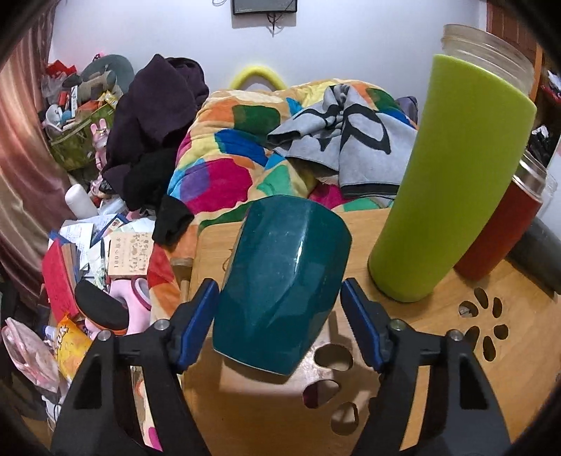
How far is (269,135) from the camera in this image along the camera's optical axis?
486mm

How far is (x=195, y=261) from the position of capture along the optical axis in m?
0.183

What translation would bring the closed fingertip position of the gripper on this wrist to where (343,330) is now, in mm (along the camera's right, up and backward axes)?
(45, -39, -6)

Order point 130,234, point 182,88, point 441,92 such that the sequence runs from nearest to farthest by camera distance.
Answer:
point 441,92, point 130,234, point 182,88

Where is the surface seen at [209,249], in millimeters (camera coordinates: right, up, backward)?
(-66, -21, -191)

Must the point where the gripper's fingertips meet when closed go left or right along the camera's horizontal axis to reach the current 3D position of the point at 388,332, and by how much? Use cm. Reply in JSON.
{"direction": "right", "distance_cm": 4.3}

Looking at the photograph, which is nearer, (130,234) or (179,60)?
(130,234)

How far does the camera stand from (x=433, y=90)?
6.6cm

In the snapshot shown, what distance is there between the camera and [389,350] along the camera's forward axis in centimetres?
6.3

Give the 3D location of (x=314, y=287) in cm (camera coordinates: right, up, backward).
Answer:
(1.7, -3.0, -10.2)

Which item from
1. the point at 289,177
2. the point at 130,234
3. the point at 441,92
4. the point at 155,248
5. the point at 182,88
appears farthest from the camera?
the point at 182,88

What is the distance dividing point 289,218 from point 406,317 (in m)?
0.122

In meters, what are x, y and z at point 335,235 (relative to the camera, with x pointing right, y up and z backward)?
(0.030, -0.005, -0.116)

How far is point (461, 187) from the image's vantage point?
7.3 cm

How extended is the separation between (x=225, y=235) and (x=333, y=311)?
119 mm

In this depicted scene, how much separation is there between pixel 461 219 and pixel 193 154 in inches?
19.66

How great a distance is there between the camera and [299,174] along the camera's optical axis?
0.412m

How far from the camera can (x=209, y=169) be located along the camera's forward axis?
1.323 feet

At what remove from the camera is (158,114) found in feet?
1.763

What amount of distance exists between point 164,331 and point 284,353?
5.8cm

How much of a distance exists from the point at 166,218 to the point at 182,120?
0.412 meters

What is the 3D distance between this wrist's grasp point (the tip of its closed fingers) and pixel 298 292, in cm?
3.3

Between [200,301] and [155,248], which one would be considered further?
[155,248]

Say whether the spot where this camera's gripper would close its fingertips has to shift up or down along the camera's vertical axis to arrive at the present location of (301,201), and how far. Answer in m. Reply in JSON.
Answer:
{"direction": "up", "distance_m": 0.049}

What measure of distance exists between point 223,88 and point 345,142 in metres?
1.365

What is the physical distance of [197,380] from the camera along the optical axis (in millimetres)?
112

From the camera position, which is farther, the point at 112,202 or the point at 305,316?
the point at 112,202
